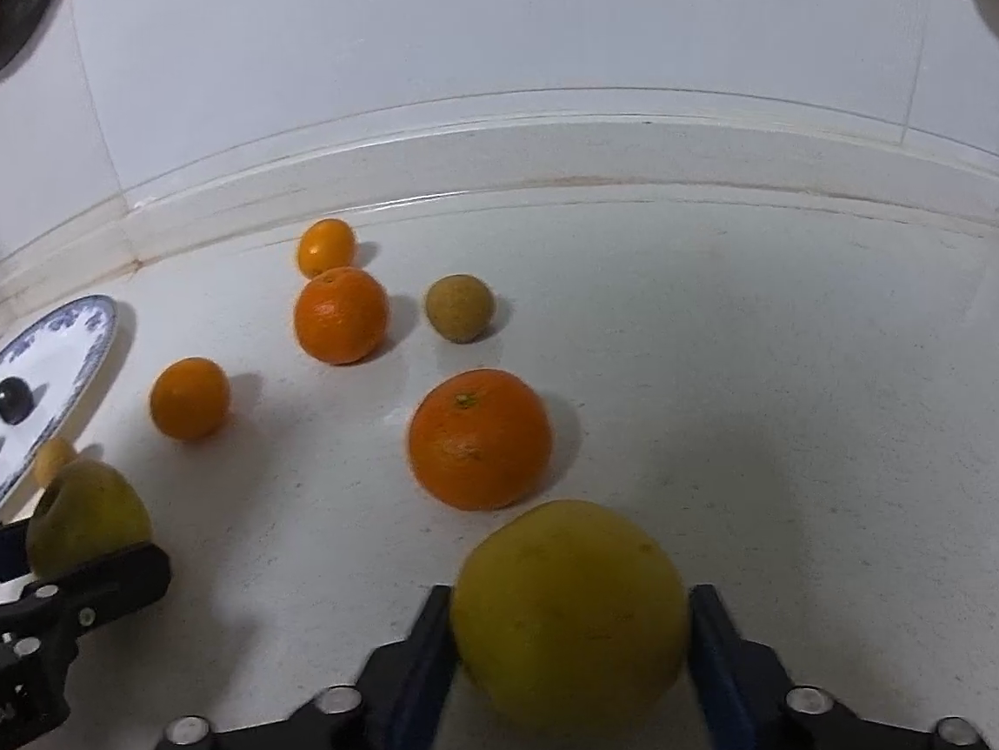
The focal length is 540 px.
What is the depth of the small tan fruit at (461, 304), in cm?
21.3
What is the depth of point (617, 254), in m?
0.254
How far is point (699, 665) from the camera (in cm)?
9.9
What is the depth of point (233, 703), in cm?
11.6
